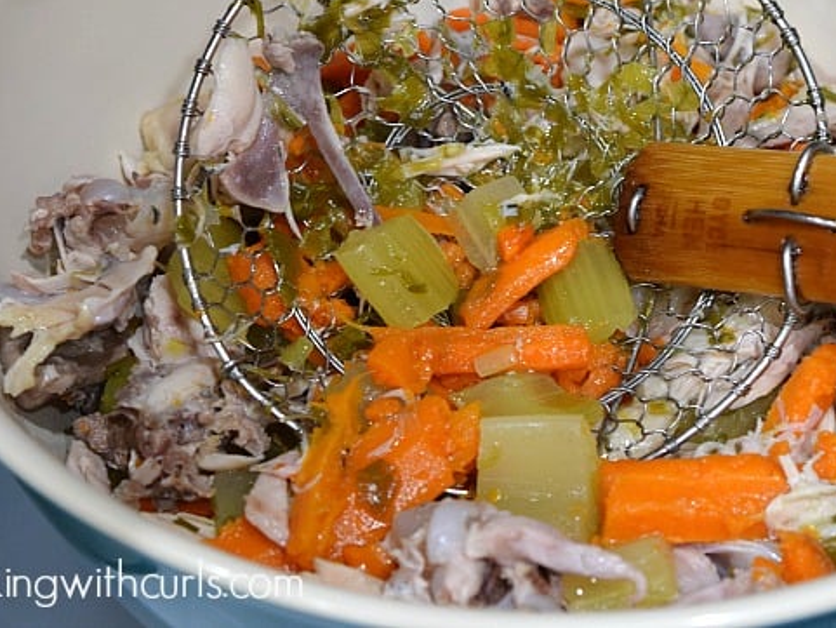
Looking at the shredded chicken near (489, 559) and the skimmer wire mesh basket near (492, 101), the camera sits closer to the shredded chicken.
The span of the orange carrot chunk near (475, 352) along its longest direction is five centimetres.
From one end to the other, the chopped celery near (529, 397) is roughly three centimetres.
